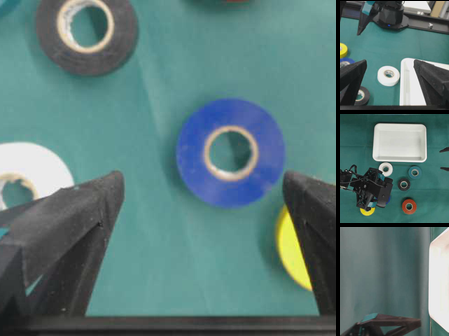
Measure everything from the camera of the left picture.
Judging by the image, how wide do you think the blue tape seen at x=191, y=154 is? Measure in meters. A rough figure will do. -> 0.07 m
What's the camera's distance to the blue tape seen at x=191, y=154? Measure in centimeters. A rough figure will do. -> 31 cm
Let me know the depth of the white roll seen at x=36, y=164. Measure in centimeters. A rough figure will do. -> 31 cm
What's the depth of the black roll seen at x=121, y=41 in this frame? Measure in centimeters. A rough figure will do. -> 30 cm
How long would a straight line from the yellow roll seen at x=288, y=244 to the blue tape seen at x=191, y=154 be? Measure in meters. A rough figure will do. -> 0.09 m
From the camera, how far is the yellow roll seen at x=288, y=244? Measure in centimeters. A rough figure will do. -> 31 cm
